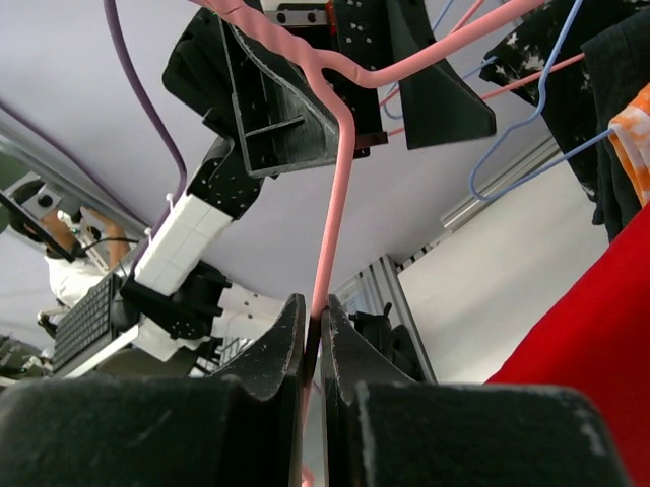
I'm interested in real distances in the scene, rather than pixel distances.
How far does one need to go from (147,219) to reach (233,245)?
0.573 feet

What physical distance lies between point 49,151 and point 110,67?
19.9 cm

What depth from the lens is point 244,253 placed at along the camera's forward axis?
853 millimetres

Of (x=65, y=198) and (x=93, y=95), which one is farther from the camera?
(x=65, y=198)

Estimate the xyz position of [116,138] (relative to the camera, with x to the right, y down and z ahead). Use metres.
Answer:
(-0.366, -0.191, 0.693)

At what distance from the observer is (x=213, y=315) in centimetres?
51.9

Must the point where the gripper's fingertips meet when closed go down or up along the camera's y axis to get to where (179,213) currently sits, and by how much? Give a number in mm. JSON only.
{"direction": "up", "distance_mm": 54}

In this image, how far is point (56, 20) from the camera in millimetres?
585

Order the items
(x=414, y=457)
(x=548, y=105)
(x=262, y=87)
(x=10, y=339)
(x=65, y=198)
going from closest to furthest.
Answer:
(x=414, y=457) < (x=262, y=87) < (x=548, y=105) < (x=65, y=198) < (x=10, y=339)

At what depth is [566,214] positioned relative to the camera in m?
0.614

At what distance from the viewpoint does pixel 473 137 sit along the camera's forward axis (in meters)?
0.215

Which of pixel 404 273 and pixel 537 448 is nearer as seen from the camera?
pixel 537 448

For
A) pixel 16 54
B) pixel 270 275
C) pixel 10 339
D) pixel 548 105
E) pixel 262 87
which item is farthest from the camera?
pixel 10 339

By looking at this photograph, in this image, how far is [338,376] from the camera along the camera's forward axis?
7.5cm

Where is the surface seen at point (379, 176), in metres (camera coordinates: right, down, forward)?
(0.105, -0.137, 0.773)

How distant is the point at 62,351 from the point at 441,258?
83.9 centimetres

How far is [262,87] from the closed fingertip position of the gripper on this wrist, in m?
0.137

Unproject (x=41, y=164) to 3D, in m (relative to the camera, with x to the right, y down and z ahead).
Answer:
(-0.490, -0.142, 0.679)

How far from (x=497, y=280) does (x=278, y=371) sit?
0.628 m

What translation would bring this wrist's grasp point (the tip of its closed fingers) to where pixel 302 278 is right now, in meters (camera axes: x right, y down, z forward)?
(-0.048, 0.052, 0.756)

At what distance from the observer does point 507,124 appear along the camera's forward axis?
2.368 ft

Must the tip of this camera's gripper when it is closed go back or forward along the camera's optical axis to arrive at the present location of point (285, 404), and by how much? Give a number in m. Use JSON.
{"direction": "back", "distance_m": 0.108}

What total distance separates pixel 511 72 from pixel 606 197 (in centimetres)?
17.7

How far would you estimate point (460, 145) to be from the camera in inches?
29.40

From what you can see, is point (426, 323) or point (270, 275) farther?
point (270, 275)

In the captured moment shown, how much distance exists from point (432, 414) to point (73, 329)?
101.0 centimetres

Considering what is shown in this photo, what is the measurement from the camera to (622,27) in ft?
1.073
